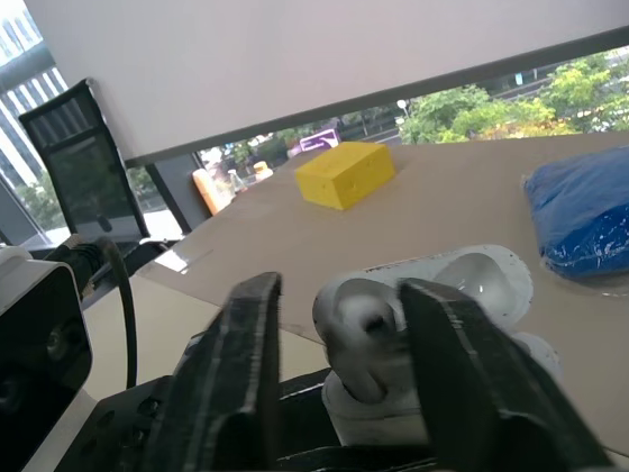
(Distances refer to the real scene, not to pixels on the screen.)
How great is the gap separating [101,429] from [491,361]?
0.112 m

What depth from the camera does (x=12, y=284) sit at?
0.334 ft

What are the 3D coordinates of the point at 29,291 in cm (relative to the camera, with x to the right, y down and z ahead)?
(-6.7, 1.3, 10.2)

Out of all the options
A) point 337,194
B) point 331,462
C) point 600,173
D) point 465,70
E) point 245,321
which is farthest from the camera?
point 465,70

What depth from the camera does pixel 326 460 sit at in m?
0.100

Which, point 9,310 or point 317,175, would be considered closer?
point 9,310

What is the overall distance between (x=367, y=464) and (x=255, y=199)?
2.258ft

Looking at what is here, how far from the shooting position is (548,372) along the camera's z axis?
65mm

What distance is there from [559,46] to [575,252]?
0.550 metres

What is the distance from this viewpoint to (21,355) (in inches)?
3.98

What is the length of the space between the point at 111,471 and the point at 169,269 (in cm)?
55.7

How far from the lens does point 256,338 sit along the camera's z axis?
0.069m

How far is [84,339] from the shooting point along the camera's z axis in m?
0.119

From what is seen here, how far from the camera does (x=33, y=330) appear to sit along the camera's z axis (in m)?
0.104

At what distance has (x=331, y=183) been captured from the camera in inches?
22.17

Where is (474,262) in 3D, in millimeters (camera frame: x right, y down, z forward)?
(37, 6, 101)

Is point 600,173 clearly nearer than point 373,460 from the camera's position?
No

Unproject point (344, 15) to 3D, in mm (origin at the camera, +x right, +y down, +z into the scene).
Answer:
(57, -422, 845)

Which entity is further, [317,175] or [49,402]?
[317,175]

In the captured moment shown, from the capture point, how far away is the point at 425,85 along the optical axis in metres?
0.856

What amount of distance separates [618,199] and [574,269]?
5.7 centimetres

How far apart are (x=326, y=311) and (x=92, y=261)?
8.3 cm

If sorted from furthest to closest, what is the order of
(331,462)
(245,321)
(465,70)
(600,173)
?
(465,70), (600,173), (331,462), (245,321)
